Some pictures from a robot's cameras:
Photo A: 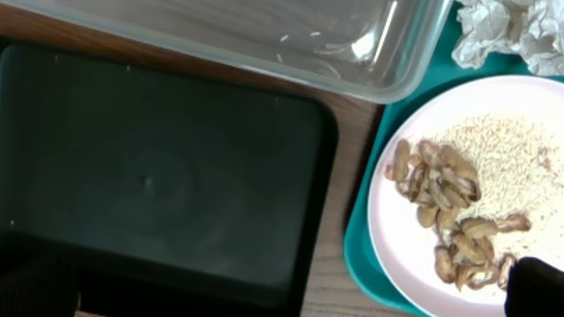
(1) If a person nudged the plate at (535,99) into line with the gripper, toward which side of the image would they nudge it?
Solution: Left
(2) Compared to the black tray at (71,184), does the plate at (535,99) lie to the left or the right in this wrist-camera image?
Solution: Right
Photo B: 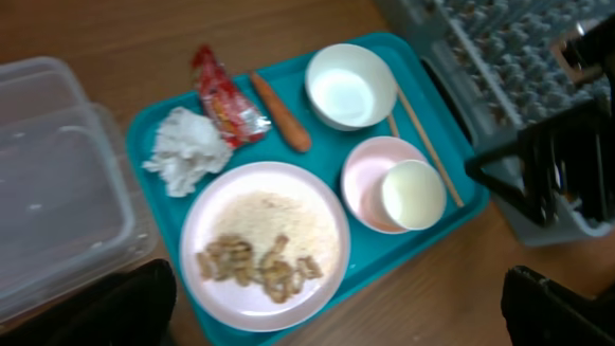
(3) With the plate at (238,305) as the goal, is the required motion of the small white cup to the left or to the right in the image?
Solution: Left
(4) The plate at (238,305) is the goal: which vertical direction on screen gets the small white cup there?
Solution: Down
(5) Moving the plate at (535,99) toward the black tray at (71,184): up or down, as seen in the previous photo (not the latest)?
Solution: Down
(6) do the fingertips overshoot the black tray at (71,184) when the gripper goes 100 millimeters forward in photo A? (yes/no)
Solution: No
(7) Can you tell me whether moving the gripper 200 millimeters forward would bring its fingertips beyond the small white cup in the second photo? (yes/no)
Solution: No
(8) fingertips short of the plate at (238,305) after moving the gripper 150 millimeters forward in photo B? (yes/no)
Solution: Yes
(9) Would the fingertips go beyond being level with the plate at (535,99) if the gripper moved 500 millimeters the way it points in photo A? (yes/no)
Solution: Yes
